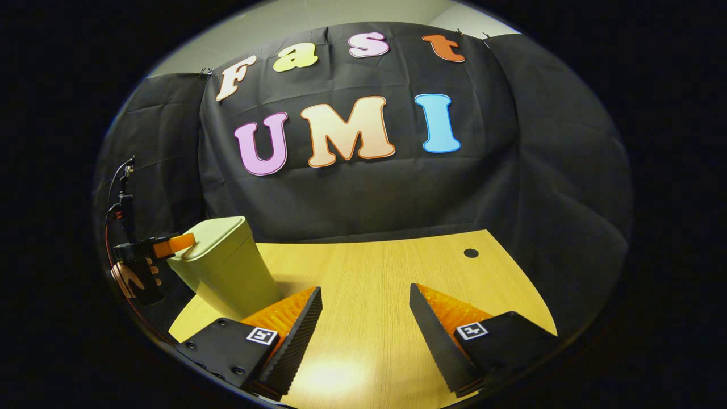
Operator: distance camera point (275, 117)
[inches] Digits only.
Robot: 23.3
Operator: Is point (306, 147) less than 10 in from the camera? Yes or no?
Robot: no
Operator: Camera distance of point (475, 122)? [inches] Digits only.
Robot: 21.2
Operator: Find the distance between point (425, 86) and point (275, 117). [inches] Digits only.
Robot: 23.9
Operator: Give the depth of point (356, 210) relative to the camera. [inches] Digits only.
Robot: 31.3
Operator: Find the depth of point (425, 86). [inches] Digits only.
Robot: 19.6
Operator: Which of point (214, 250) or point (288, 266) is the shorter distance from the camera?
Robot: point (214, 250)
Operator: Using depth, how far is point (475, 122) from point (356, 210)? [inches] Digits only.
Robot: 26.4
